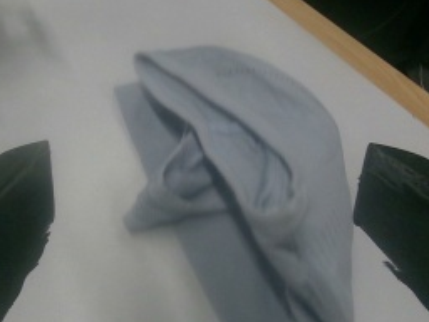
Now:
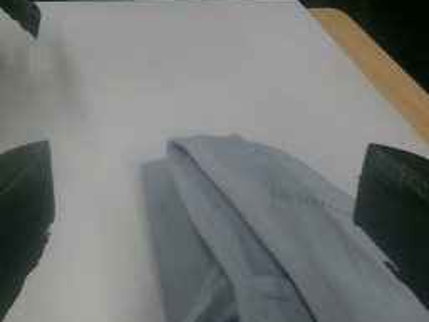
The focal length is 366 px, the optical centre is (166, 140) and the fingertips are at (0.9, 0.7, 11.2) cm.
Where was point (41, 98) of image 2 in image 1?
[21, 51]
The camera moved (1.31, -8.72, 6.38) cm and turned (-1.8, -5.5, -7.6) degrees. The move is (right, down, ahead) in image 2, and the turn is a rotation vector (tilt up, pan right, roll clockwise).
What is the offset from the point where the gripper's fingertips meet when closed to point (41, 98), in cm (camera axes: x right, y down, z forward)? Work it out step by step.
Same point in image 1: (21, 51)
Lens distortion: small
Without the rotation = (21, 51) rotated by (1.8, 5.5, 7.6) degrees = (72, 26)
Disparity in y = 26 - 98 = -72 px
Pixels from centre = 26 - 140 = -114 px
Depth = (focal length · move down - pixels from centre · move ahead) / disparity = (366 · (-8.72) - (-114) · 6.38) / (-72) = (-3191.52 - (-727.32)) / (-72) = -2464.2 / (-72) = 34.2 cm
Right of the camera = (x - centre x) · depth / focal length = (41 - 166) · 34.2 / 366 = -11.7 cm
Down from the camera = (y - centre y) · depth / focal length = (98 - 140) · 34.2 / 366 = -3.9 cm
From the fingertips = (right, down, depth) - fingertips = (-11.7, -3.9, 34.2) - (0.9, 0.7, 11.2) = (-12.6, -4.6, 23.0) cm
Between the fingers? no
